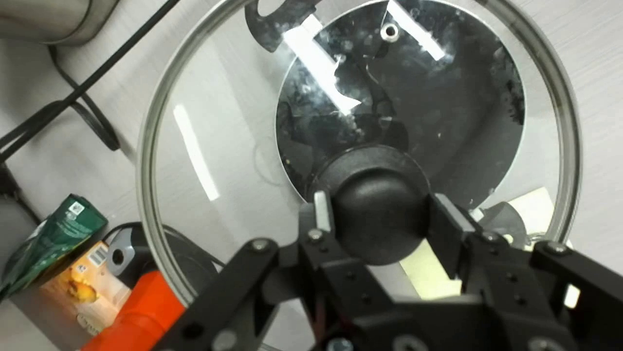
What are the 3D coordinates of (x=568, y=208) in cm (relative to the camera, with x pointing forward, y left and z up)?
(20.2, -14.4, -1.8)

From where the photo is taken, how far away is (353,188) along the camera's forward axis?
6.52 inches

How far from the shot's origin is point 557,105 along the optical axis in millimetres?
196

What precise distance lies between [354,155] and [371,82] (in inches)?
2.04

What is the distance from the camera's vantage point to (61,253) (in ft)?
1.839

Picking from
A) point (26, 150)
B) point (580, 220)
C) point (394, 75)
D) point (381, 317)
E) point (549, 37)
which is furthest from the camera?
point (26, 150)

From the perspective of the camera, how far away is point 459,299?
100 mm

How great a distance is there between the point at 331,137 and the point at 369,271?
4.91 inches

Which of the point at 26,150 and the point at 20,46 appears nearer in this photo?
the point at 20,46

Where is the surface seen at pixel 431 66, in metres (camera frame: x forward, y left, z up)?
(0.203, -0.067, 0.063)

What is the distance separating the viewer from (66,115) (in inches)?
20.68

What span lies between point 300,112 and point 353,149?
0.046 meters

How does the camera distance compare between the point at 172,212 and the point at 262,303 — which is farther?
the point at 172,212

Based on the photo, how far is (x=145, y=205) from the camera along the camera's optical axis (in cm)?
21.9

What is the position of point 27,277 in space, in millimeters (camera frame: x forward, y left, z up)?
(545, 435, -153)

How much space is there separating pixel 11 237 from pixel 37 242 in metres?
0.037

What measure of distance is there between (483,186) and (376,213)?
0.328 ft

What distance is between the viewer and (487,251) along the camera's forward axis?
117mm

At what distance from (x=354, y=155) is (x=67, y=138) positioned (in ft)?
1.743

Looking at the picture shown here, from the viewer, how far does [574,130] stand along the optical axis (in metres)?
0.194

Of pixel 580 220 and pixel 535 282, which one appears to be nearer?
pixel 535 282

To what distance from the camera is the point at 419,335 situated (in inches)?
2.98

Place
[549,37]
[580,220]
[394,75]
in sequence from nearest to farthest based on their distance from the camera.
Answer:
[394,75] < [549,37] < [580,220]
